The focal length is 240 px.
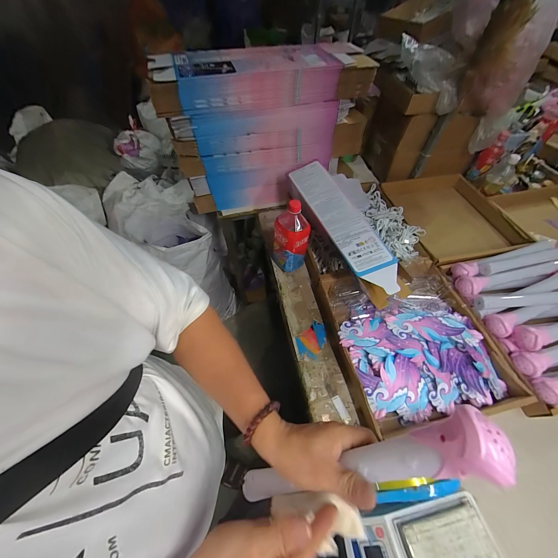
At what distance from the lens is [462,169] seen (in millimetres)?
988

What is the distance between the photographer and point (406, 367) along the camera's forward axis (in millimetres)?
521

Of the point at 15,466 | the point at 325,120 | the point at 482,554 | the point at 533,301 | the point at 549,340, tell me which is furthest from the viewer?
the point at 325,120

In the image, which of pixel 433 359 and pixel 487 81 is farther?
pixel 487 81

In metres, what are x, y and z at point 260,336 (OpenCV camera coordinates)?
(-0.110, 0.349, 1.463)

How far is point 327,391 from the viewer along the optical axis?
1.770ft

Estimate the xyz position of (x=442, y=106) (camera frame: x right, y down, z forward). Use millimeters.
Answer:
(505, -533, 747)

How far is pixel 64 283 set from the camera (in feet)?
0.547

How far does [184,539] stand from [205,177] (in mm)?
804

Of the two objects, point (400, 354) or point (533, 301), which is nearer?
point (400, 354)

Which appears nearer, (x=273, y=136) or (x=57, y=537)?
(x=57, y=537)

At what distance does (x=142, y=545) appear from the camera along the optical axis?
0.199 meters

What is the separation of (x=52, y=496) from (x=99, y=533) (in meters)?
0.054

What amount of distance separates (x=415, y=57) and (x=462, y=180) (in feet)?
1.600

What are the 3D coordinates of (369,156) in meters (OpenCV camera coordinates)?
(0.410, -0.555, 1.091)

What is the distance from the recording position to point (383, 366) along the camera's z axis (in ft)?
1.714

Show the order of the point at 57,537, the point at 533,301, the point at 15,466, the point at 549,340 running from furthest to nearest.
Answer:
the point at 533,301 > the point at 549,340 > the point at 57,537 > the point at 15,466

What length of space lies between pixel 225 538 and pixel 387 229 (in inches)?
29.12

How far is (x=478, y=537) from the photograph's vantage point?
36.1cm

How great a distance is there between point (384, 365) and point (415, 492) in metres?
0.208

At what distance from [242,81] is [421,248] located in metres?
0.673

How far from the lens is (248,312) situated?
149.2cm

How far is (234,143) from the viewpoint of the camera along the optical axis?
70.3 cm
